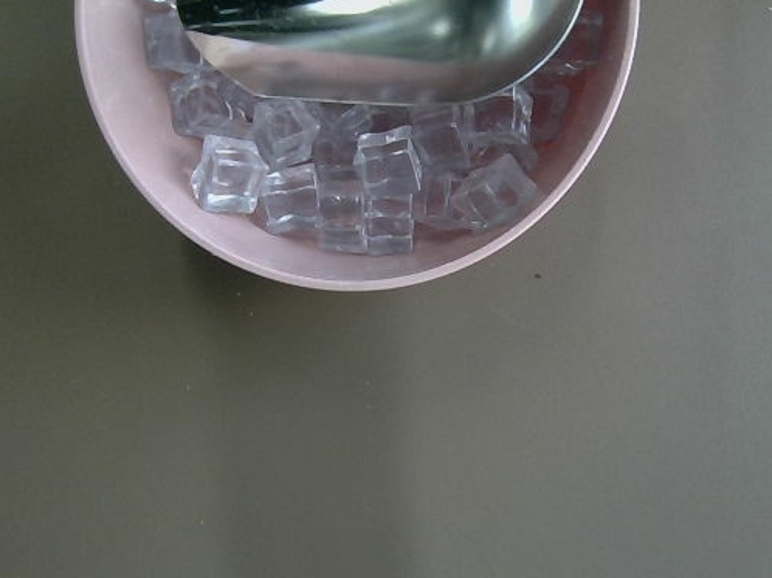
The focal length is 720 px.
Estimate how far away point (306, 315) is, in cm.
35.2
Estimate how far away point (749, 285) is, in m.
0.34
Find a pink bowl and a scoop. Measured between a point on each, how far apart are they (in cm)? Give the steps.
Pink bowl: pixel (126, 93), depth ≈ 27.2 cm
Scoop: pixel (392, 31), depth ≈ 24.8 cm
Offset across the image ≈ 10.4 cm
Depth offset = 27.2 - 24.8 = 2.4 cm
Straight-line distance = √(offset across the image² + depth offset²) = √(10.4² + 2.4²) = 10.7 cm
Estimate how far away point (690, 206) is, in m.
0.34
